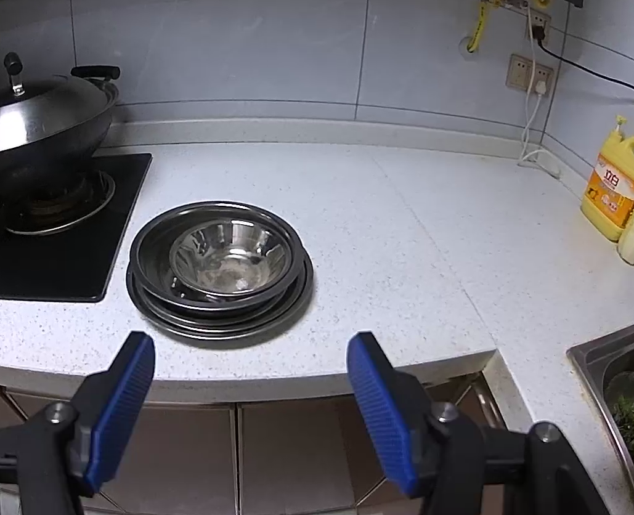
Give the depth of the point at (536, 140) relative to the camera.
Approx. 94.0 centimetres

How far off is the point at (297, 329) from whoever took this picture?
Approx. 39.5 centimetres

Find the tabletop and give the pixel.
(381, 254)

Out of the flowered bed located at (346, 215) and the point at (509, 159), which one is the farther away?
Not in the image

